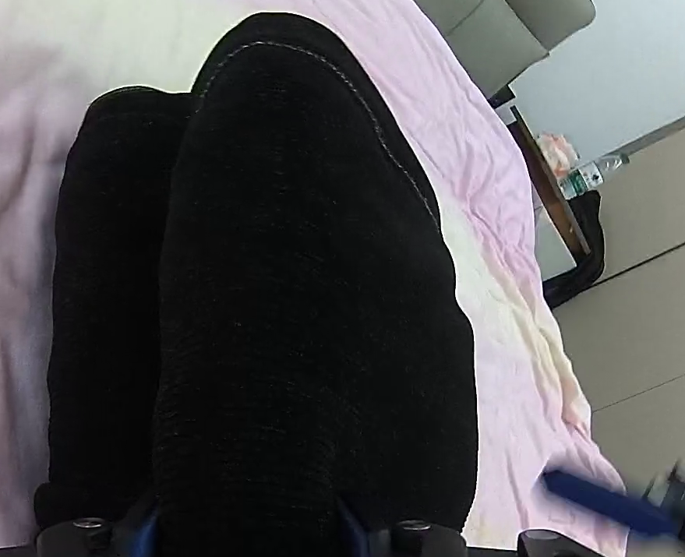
black pants (x, y) ... column 294, row 280
the spot at pixel column 472, row 220 observed depth (cm) ... 82.1
